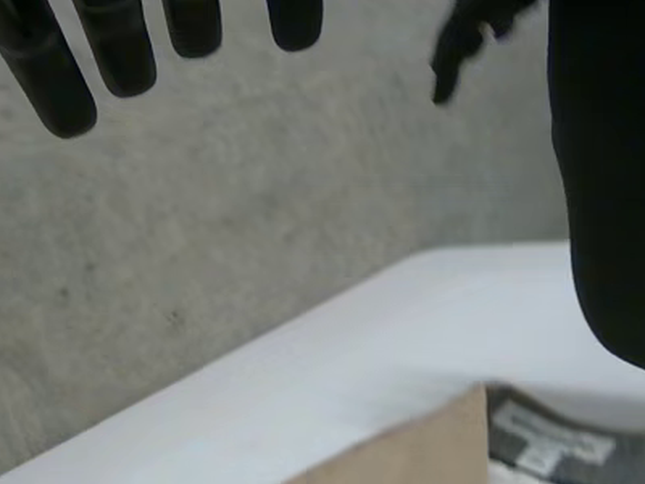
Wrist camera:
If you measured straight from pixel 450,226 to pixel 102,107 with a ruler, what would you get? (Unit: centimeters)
About 62 cm

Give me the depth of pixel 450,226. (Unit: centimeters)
About 110 cm

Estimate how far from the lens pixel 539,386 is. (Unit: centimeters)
About 48 cm

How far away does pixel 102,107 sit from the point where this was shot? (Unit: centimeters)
About 73 cm

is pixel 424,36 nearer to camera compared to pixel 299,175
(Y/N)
N

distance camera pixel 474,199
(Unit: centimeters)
About 115 cm

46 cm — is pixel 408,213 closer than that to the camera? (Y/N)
N

